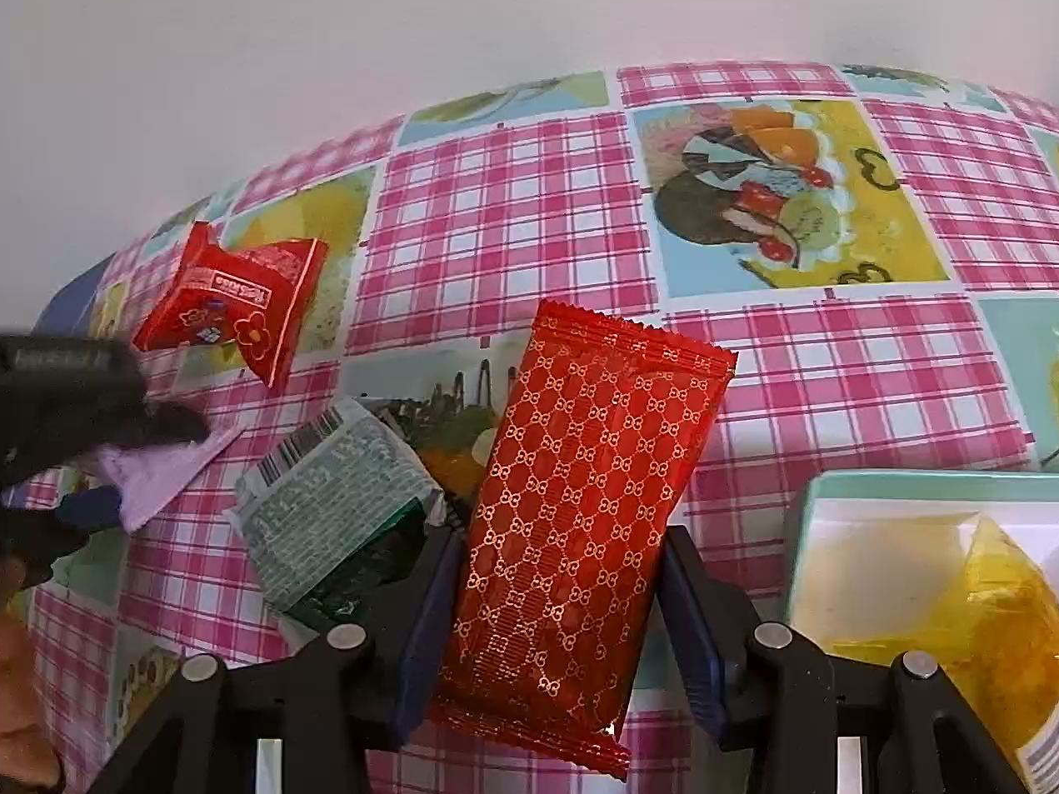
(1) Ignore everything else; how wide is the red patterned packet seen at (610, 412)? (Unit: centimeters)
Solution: 4.0 cm.
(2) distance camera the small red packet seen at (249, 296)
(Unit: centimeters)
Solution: 17.3 cm.
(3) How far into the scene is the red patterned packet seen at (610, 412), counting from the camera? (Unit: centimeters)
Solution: 10.9 cm.
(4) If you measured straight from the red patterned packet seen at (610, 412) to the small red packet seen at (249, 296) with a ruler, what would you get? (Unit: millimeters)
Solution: 152 mm.
